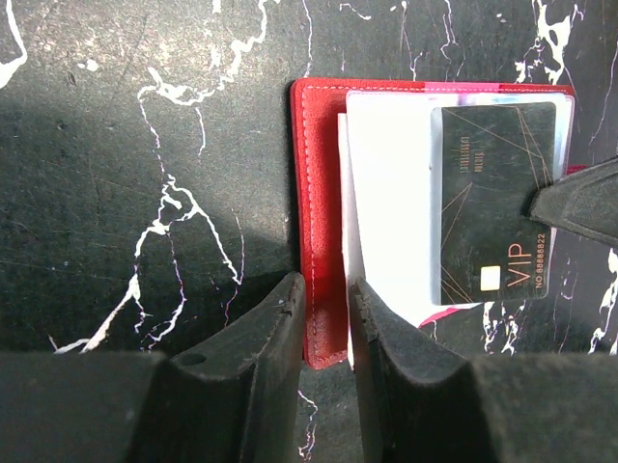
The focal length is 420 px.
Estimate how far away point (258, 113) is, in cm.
12.9
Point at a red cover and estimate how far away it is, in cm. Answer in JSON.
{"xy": [317, 94], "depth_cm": 13.5}
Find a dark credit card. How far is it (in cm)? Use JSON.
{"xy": [499, 137], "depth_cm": 16.6}
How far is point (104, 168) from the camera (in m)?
0.11
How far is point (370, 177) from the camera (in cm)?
14.6
